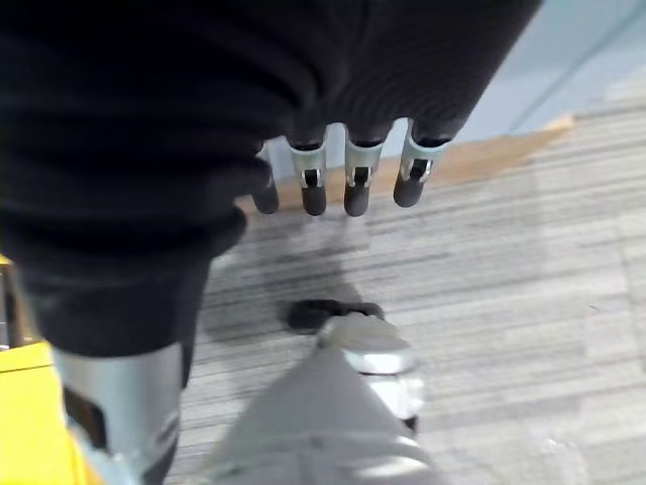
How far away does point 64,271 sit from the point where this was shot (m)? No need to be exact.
0.05m from the camera.
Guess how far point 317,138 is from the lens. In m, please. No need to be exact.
0.12m or so.
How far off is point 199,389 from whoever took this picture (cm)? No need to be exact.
Around 63cm.
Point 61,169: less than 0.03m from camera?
no
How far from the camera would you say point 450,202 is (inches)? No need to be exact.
Point 450,202 sits about 24in away.
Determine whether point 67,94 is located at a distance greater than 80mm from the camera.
no
